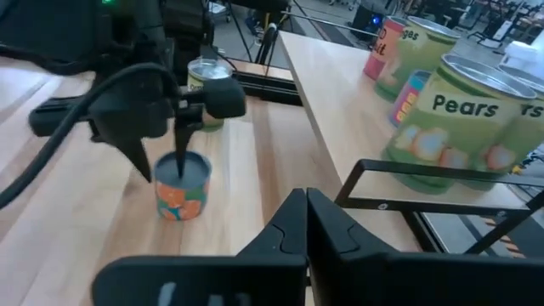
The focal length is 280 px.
length (the green-labelled can at (x=473, y=98)): 3.6 inches
estimated depth of the black frame rail at (x=514, y=215): 10.2 inches
the green-labelled can at (x=473, y=98) span across: 2.5 inches
